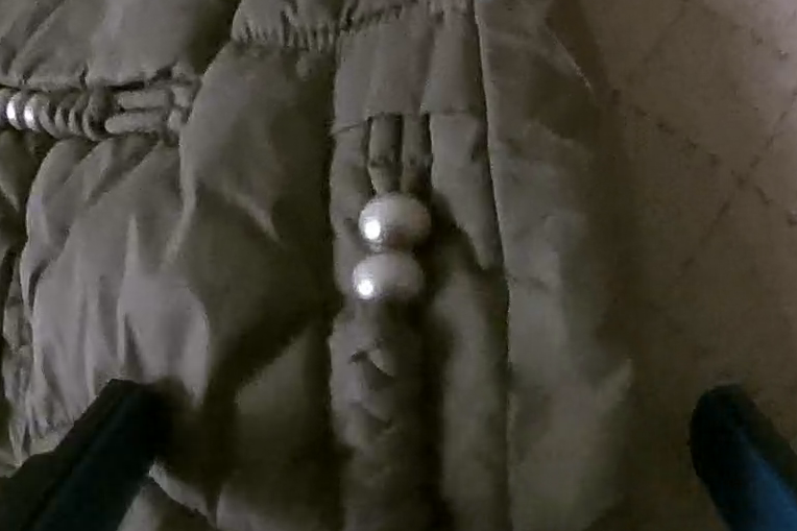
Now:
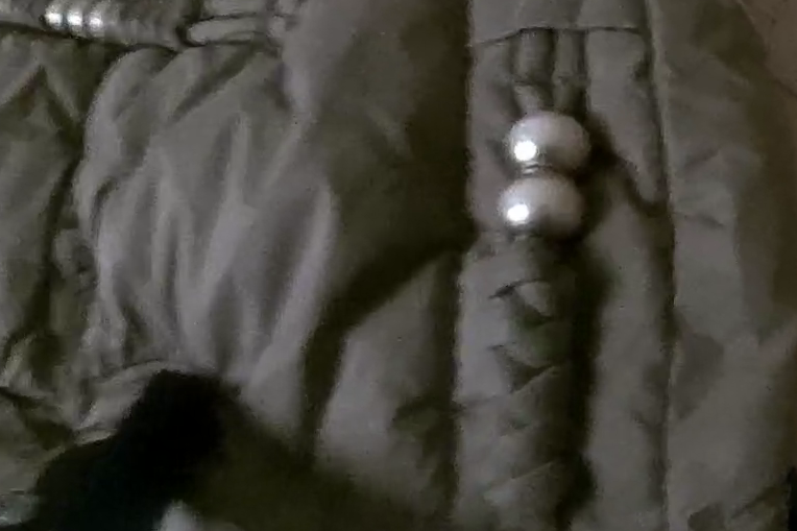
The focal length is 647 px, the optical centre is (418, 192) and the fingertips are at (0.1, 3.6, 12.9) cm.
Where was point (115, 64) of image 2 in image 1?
[46, 154]
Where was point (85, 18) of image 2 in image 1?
[19, 112]
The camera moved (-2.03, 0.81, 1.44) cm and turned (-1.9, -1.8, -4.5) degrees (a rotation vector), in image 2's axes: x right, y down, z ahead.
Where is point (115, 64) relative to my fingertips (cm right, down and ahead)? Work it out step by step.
Match in image 1: (46, 154)
Lens distortion: too large to triangulate
Depth: about 13.4 cm
Right of the camera: about -6.9 cm
Down from the camera: about -2.9 cm
Offset = (right, down, depth) - fingertips = (-6.9, -2.9, 13.4) - (0.1, 3.6, 12.9) = (-7.0, -6.5, 0.5) cm
Between the fingers? no
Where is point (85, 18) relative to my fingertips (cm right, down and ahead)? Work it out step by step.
Match in image 1: (19, 112)
Lens distortion: too large to triangulate
Depth: about 14.2 cm
Right of the camera: about -8.3 cm
Down from the camera: about -4.4 cm
Offset = (right, down, depth) - fingertips = (-8.3, -4.4, 14.2) - (0.1, 3.6, 12.9) = (-8.4, -8.0, 1.3) cm
Between the fingers? no
